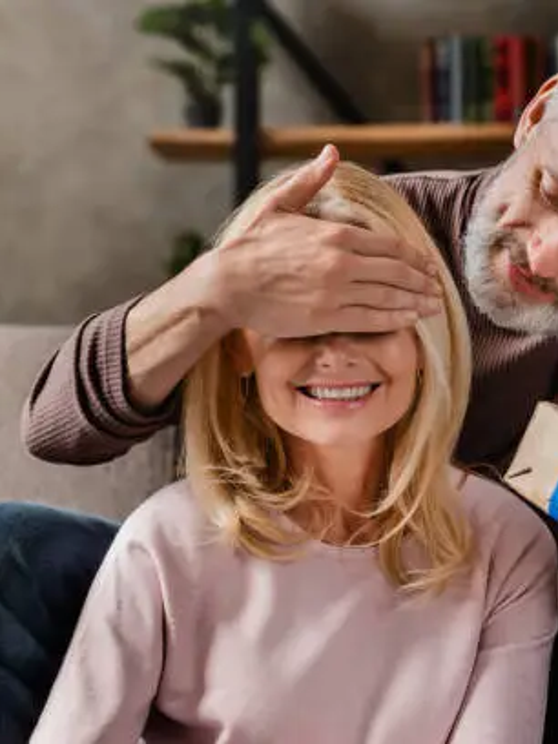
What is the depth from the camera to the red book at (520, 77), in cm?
323.8
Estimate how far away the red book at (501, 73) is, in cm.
324.4
